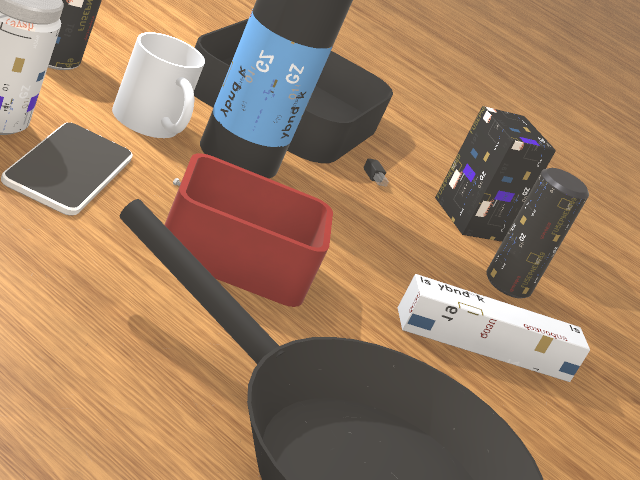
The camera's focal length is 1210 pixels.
Does the gap between the lens and the can located at (537, 232) exceed 300 cm? Answer in JSON. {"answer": false}
The plug located at (376, 172) — depth in cm? Round it. Answer in JSON. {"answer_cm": 136}
Can you tell if point (630, 124) is closer to the camera than point (242, 147)? Answer in JSON. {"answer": false}
Are the camera and point (582, 178) separated by more than 400 cm? Answer in JSON. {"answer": false}
the depth at the phone located at (67, 168) in cm? Round it. Answer in JSON. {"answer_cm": 110}
Can you tell how far the box located at (492, 328) is from the camera in cm? Round it. Answer in JSON. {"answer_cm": 112}
